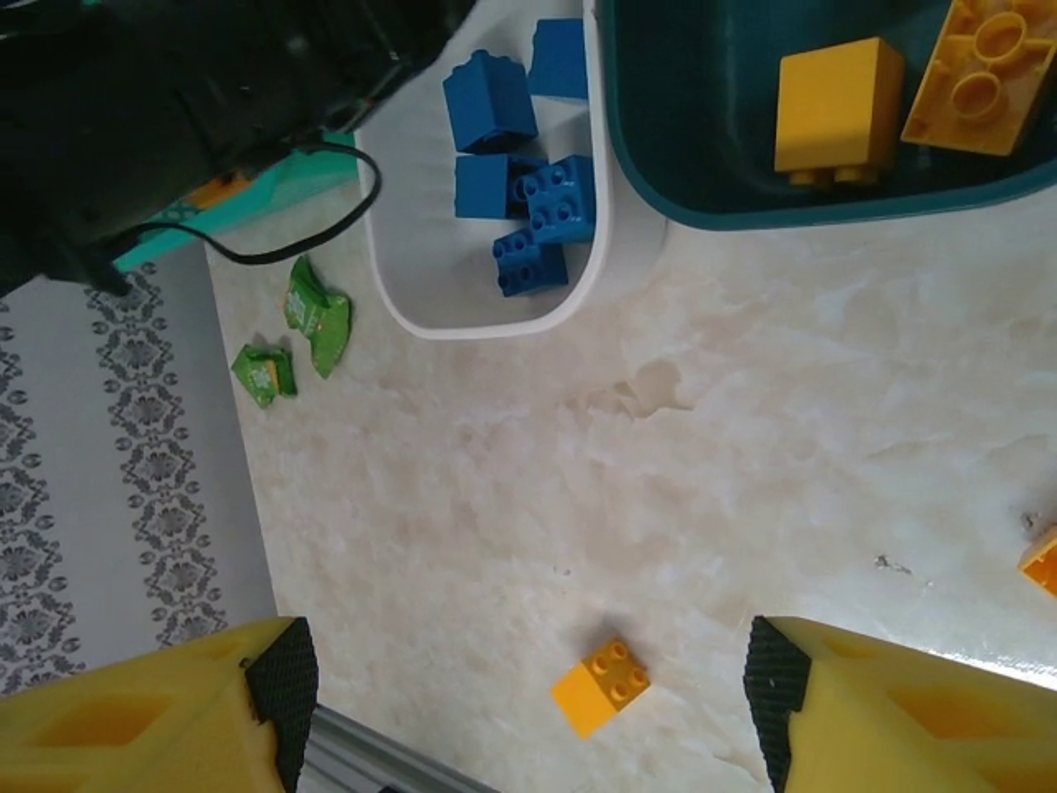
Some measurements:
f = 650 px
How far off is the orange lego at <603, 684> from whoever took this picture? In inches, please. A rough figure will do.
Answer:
13
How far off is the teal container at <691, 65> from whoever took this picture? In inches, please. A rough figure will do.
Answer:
10
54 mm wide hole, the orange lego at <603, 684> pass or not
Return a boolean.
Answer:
true
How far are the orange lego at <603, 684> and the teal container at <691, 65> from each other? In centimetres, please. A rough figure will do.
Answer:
30
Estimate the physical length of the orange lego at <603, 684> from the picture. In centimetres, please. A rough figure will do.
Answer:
5
